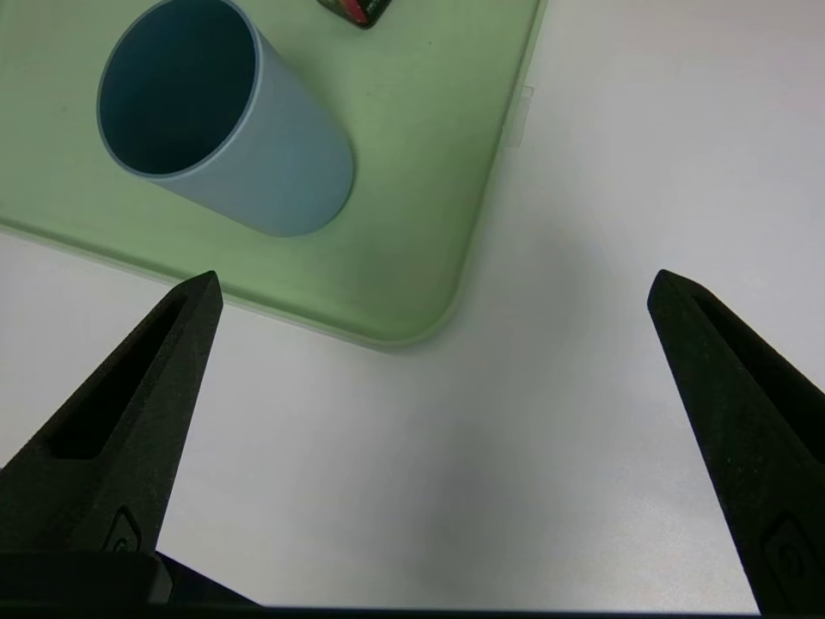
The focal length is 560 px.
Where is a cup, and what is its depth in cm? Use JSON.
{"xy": [256, 153], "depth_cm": 20.2}
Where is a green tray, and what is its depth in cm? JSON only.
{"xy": [412, 78], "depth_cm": 28.6}
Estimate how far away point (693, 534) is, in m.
0.224
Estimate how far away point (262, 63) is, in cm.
18.9
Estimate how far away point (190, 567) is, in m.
0.294
